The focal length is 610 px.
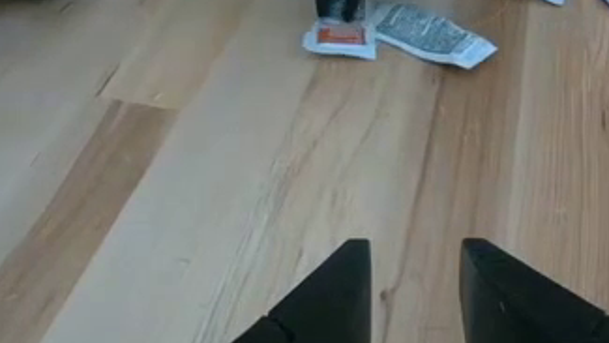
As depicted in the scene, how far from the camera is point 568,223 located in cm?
20.4

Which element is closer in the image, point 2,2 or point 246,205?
point 246,205

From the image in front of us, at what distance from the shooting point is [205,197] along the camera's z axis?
0.733 ft

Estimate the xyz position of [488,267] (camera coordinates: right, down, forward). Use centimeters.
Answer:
(2.8, 1.5, 9.1)

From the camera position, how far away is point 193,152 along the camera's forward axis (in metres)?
0.238

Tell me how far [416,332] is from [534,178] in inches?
3.05

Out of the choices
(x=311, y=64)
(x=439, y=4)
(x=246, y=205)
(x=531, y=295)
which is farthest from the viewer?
(x=439, y=4)

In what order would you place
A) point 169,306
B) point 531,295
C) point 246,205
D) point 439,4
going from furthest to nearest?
1. point 439,4
2. point 246,205
3. point 169,306
4. point 531,295

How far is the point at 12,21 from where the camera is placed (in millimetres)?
299

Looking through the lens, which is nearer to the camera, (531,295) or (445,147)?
(531,295)

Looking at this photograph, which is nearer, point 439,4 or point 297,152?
point 297,152

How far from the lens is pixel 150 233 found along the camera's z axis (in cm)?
21.4

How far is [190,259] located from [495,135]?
124 mm

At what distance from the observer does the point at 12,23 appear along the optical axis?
0.298 m

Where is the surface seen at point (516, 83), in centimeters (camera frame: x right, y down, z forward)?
(9.1, -3.8, 25.3)

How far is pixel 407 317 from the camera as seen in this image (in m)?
0.187

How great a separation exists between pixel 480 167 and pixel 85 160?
15.0cm

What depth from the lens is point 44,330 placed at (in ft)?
0.634

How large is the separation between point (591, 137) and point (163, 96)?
17.5 centimetres

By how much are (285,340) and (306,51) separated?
21.9cm

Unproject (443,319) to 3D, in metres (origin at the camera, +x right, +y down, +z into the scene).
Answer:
(0.043, 0.046, 0.185)

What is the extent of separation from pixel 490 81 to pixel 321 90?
0.238ft

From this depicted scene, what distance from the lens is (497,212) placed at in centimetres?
21.0
